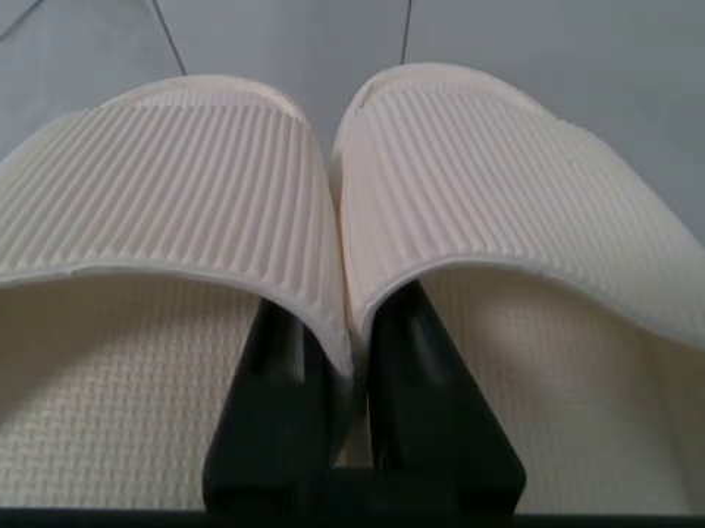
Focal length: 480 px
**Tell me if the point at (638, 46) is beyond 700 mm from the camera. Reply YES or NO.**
NO

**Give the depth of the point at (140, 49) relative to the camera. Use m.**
0.847 m

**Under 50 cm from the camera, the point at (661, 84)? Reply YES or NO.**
YES

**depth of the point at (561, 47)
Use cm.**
33.1 cm

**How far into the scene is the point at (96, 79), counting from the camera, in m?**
0.822 m

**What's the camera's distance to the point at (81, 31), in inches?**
34.1 in

